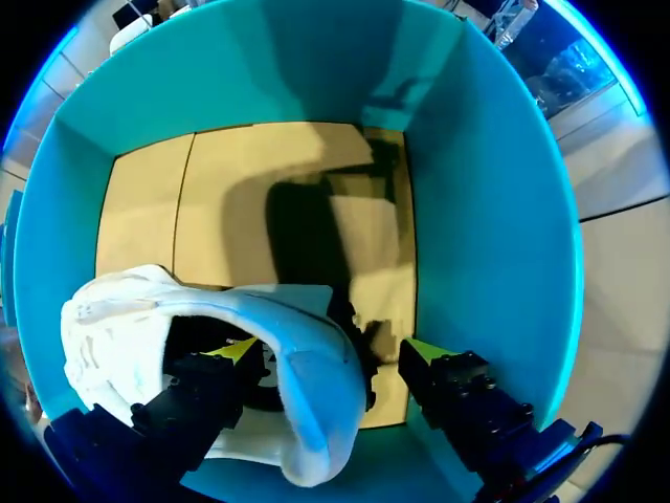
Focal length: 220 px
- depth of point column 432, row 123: 13.3 cm
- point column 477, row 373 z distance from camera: 6.1 cm
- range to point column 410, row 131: 17.3 cm
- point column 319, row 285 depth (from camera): 16.4 cm
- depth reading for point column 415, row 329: 17.0 cm
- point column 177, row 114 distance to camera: 13.9 cm
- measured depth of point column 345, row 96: 14.9 cm
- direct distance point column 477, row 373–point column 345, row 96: 20.1 cm
